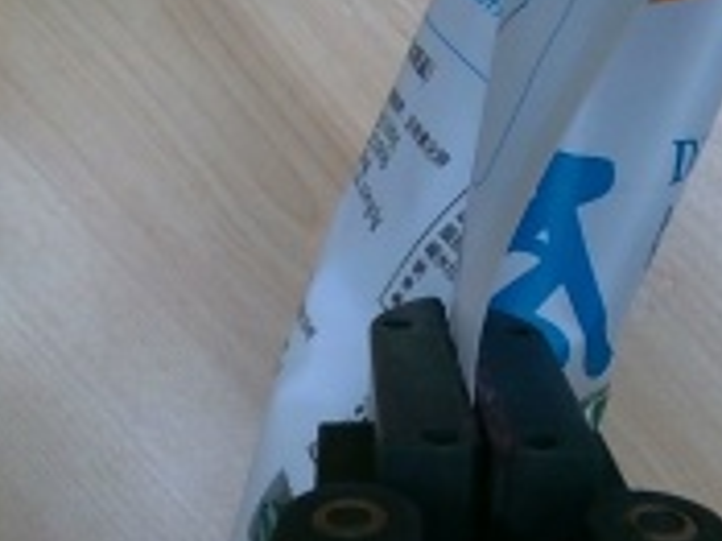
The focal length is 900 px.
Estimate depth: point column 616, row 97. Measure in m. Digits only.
0.107
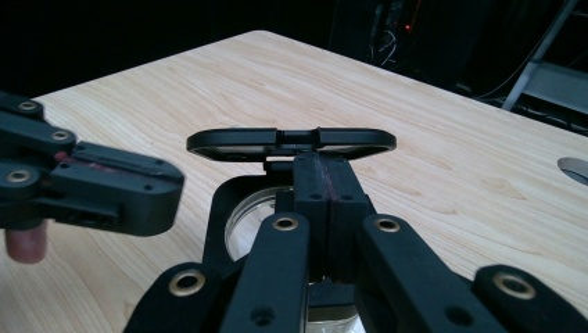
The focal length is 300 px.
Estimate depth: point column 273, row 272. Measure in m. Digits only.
0.057
